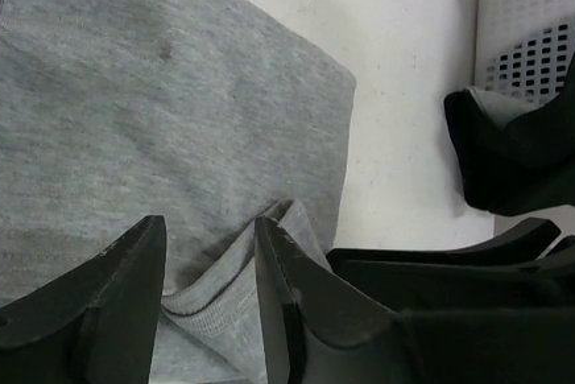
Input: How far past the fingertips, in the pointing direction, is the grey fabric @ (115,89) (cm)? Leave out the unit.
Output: 4.9
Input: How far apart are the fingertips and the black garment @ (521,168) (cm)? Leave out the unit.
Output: 44.0
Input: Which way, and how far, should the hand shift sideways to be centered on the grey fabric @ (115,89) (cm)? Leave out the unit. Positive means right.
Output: -3.2
